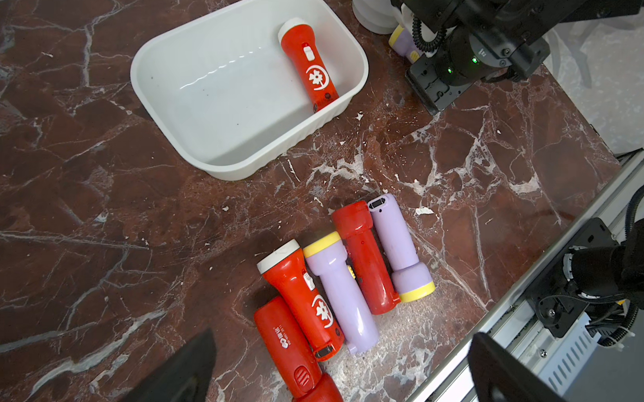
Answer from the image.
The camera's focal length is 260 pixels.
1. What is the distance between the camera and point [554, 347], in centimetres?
33.6 cm.
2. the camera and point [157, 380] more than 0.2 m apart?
No.
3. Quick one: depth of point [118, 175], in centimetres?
31.2 cm.
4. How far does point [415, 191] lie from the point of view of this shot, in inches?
14.4 in.
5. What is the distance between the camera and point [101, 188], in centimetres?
30.6 cm.
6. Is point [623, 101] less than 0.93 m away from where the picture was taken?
Yes.
